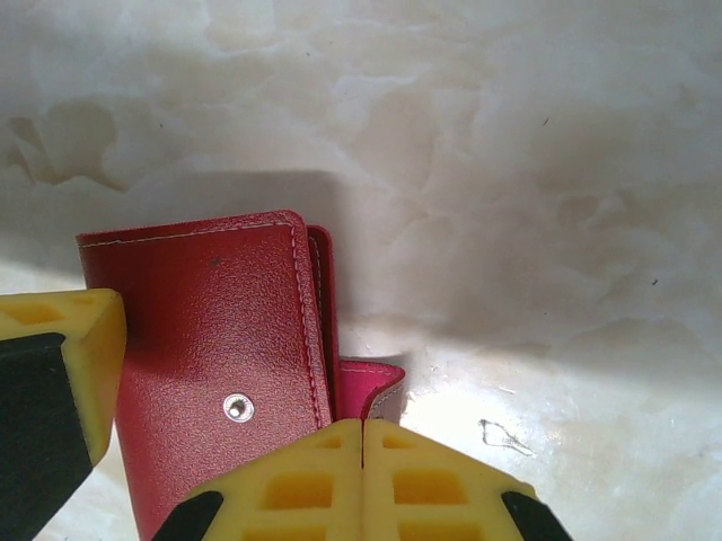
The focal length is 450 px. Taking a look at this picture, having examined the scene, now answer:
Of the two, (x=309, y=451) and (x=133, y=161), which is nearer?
(x=309, y=451)

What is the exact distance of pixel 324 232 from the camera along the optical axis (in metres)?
0.12

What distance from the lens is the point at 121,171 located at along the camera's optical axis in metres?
0.14

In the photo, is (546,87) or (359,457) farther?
(546,87)

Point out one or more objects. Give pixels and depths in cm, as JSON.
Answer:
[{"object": "round metal snap", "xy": [237, 407], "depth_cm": 12.1}]

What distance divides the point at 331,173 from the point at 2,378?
8.5cm

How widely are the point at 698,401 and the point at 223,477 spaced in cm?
11.9

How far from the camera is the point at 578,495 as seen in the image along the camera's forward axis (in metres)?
0.13

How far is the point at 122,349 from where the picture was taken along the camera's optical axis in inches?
4.56

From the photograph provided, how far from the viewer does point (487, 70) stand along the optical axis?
110mm

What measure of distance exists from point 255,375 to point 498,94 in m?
0.10

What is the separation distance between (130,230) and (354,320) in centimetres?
6.6

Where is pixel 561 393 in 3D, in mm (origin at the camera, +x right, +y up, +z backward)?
(55, -33, -122)

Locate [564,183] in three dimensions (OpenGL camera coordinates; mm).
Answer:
(51, 23, -111)

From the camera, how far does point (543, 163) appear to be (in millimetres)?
111

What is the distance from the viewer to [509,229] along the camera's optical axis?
11.6 centimetres

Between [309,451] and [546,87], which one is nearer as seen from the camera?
[309,451]

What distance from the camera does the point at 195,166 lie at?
0.13 meters
